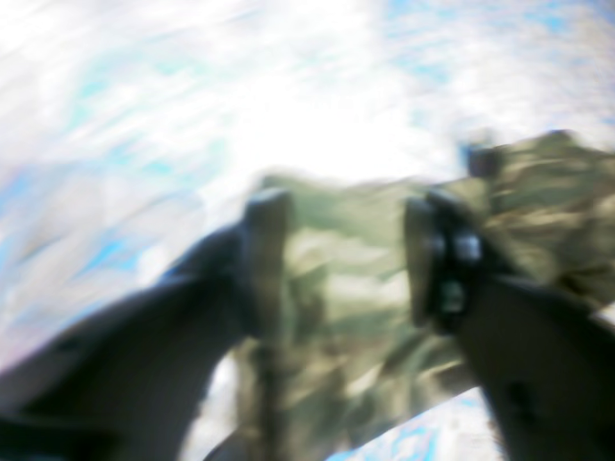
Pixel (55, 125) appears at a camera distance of 20.8 centimetres.
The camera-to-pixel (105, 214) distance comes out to 20.7 centimetres.
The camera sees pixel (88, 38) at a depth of 22.2 centimetres.
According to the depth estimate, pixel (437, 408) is 24.2 centimetres from the camera.
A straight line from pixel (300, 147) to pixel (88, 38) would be 13.7 centimetres long.
